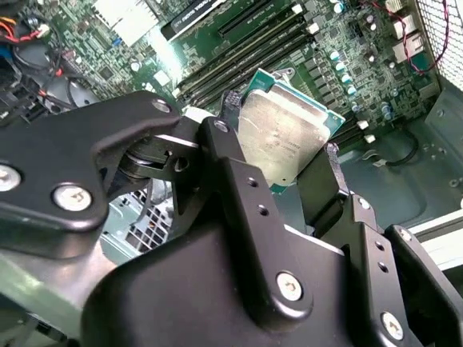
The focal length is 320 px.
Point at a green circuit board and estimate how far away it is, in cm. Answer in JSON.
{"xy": [155, 64], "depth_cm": 32.2}
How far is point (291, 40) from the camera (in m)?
0.301
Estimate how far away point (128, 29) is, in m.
0.294
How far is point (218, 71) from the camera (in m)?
0.319
